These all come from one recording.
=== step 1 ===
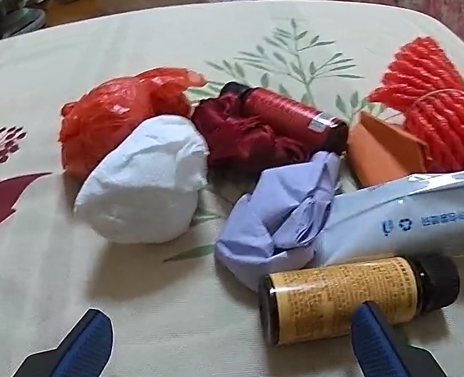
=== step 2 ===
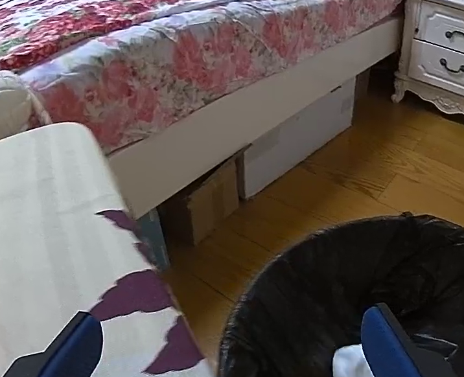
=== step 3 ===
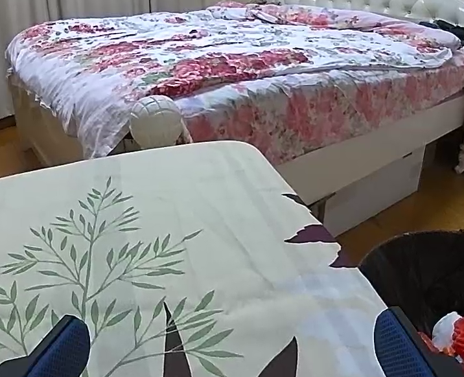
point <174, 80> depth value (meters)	0.775
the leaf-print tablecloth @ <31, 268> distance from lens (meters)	0.294
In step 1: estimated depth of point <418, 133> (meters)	0.165
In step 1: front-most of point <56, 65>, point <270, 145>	point <270, 145>
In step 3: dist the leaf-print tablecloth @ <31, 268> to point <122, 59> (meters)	0.792
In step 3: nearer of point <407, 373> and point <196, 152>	point <407, 373>
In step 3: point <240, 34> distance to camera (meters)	1.410
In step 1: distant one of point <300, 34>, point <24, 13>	point <24, 13>
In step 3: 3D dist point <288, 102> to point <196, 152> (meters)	0.471
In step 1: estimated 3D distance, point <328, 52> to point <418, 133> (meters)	0.146
